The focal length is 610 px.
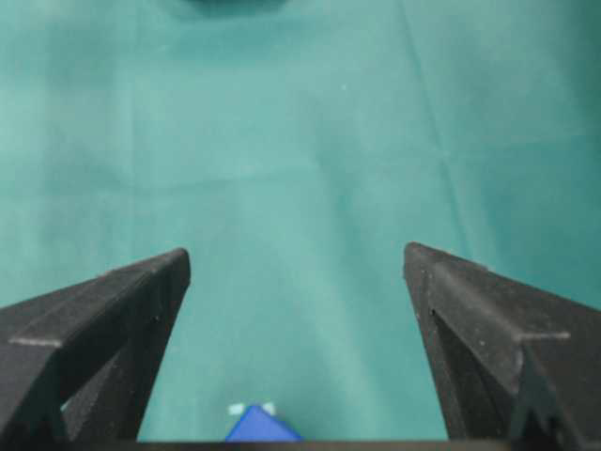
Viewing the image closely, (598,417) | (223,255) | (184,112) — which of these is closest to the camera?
(598,417)

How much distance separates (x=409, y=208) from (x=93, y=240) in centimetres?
23.2

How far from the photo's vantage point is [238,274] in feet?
1.409

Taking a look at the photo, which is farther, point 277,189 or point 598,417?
point 277,189

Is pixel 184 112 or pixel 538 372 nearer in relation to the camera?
pixel 538 372

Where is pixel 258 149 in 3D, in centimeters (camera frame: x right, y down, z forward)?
(-2.9, -6.6, 47.3)

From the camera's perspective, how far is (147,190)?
458 millimetres

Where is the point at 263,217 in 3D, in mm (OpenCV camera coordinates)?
(-24, -13, 448)

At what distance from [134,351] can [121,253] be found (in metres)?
0.320

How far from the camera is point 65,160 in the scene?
0.470 m

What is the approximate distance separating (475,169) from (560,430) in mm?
405

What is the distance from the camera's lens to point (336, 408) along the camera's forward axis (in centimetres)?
39.1

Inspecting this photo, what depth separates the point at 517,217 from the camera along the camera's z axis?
17.59 inches

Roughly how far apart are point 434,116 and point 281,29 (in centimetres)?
15.2

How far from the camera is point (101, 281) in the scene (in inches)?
4.73

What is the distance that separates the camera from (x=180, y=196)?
456 mm

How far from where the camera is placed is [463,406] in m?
0.118

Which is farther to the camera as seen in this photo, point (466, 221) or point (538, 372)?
point (466, 221)

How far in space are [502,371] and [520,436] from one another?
1.0cm

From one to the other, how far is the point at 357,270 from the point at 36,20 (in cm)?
35.7

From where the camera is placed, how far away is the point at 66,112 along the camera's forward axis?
0.490 metres

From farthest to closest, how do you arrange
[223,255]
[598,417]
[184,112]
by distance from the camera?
[184,112] → [223,255] → [598,417]

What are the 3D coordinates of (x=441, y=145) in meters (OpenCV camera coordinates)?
(0.113, -0.070, 0.473)
